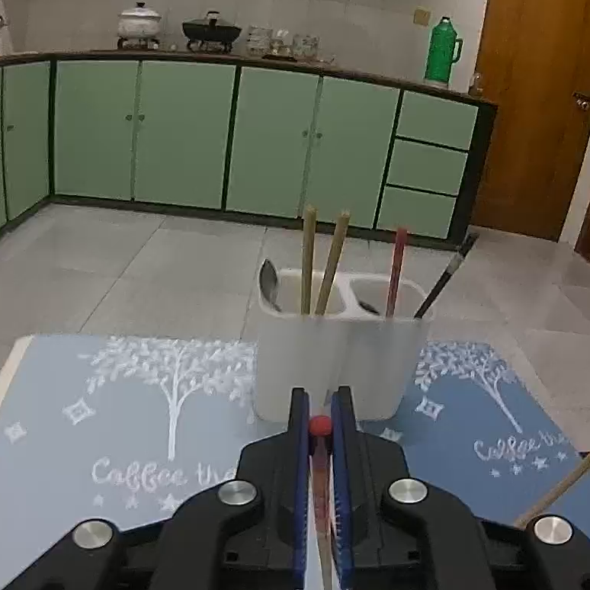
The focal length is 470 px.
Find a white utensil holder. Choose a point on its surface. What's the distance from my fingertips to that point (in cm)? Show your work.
Where the fingertips would meet: at (318, 401), depth ~ 13.1 cm
White utensil holder: at (354, 347), depth ~ 39.5 cm
Ahead = object depth - fingertip depth = 39.5 - 13.1 = 26.4 cm
Right of the fingertips ~ 3.1 cm
Down from the fingertips ~ 2.3 cm
Distance = sqrt(ahead**2 + right**2 + down**2) = sqrt(26.4**2 + 3.1**2 + 2.3**2) = 26.7 cm
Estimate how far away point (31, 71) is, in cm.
167.4
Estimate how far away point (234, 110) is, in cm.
200.5
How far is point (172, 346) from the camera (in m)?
0.492
